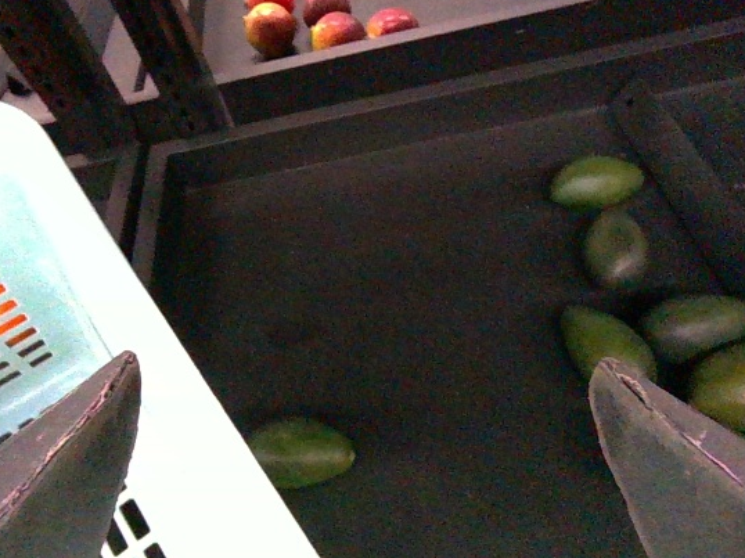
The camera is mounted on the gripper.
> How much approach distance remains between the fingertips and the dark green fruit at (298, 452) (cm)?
24.2 cm
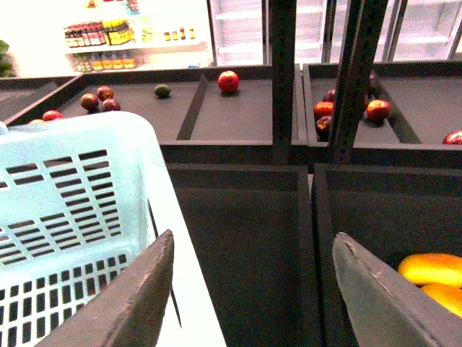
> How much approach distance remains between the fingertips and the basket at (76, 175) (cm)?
17.3 cm
